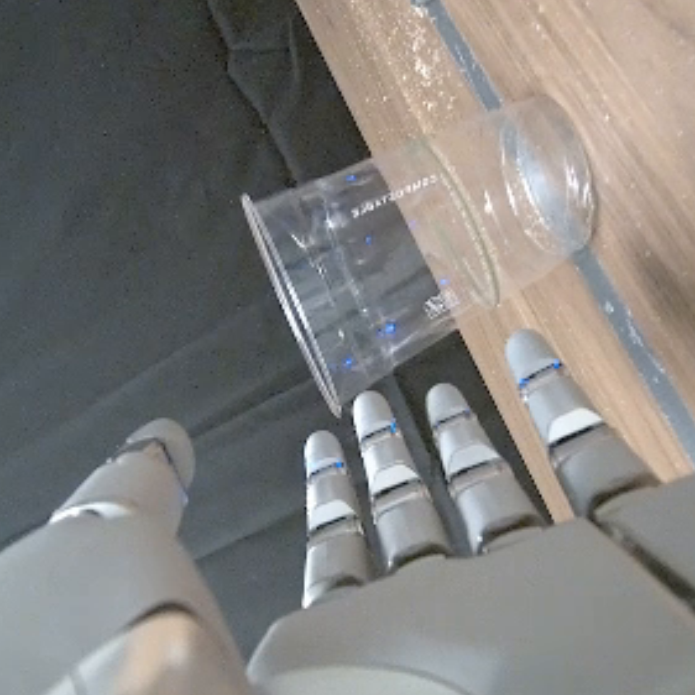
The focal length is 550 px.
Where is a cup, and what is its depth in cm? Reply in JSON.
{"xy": [411, 238], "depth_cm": 20.3}
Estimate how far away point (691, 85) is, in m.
0.146
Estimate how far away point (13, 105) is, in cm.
75.1
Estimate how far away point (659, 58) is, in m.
0.153
